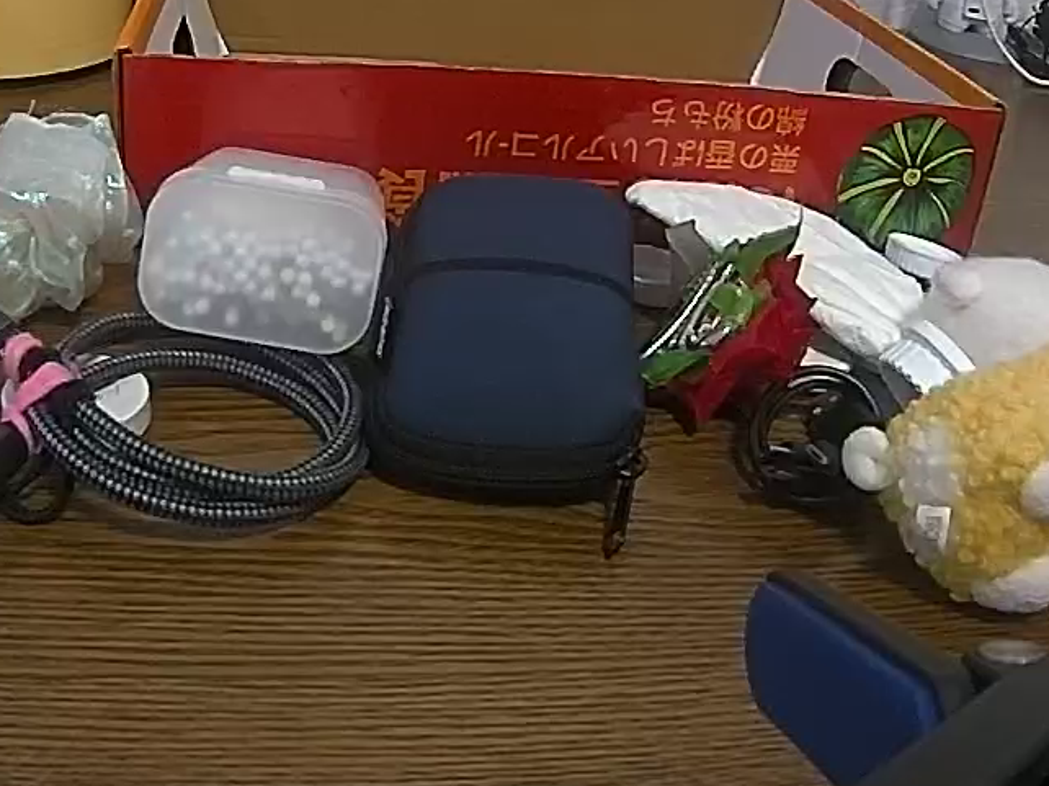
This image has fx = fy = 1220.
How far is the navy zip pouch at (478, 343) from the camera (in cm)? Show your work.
True size ≈ 6.9 cm
Edge pixels: (382, 324), (637, 375)
Apparent size = sqrt((637 - 382)^2 + (375 - 324)^2) = 260 px
Depth = focal length * true size / apparent size = 1220 * 6.9 / 260 = 32.4 cm
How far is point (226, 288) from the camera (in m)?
0.324
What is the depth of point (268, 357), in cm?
33.8
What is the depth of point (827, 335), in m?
0.353
